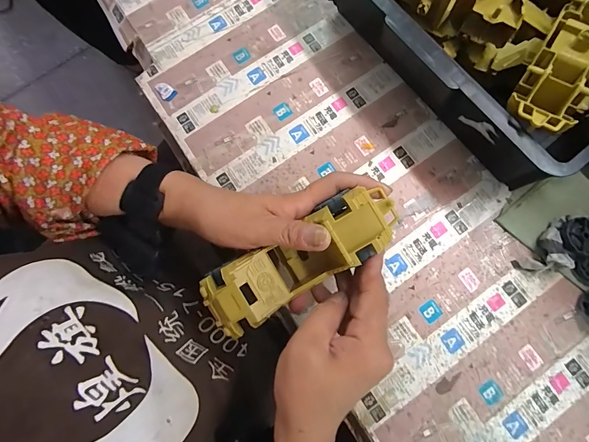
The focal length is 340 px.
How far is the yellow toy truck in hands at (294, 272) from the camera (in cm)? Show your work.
Endpoints: (210, 313), (392, 203)
True size ≈ 17.7 cm
Size in pixels = sqrt((392 - 210)^2 + (313 - 203)^2) = 213 px
Distance from the camera = focal length * true size / size in pixels = 340 * 17.7 / 213 = 28.3 cm
